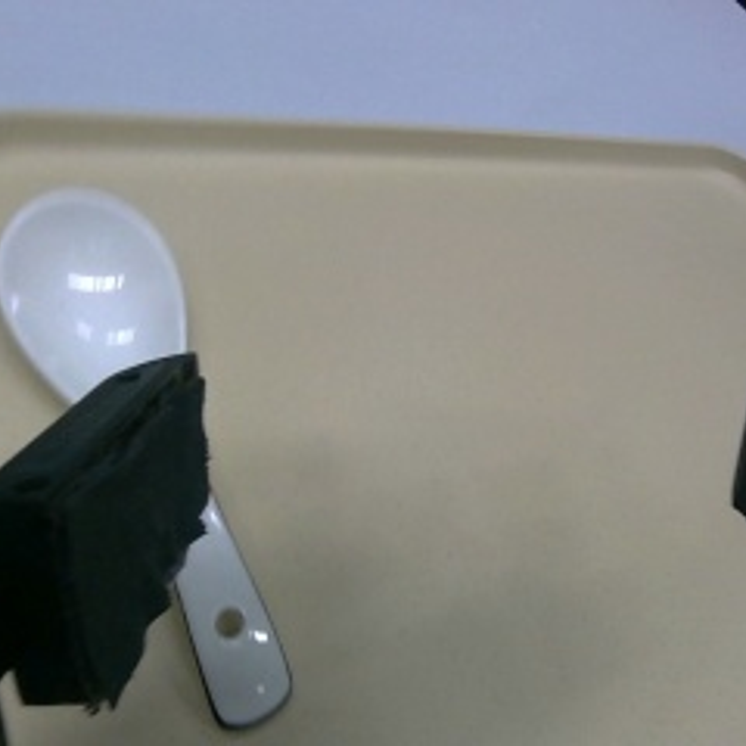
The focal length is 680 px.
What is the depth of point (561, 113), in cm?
34.8
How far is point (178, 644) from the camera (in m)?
0.146
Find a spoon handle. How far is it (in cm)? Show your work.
Location: (234, 638)
Opposite edges: (191, 624), (259, 601)
Size in the image = √((259 − 191)² + (624 − 601)²) = 72 px
Actual size ≈ 1.5 cm
Depth = focal length × actual size ÷ size in the image = 680 × 1.5 ÷ 72 = 14.2 cm
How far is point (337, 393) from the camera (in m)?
0.198
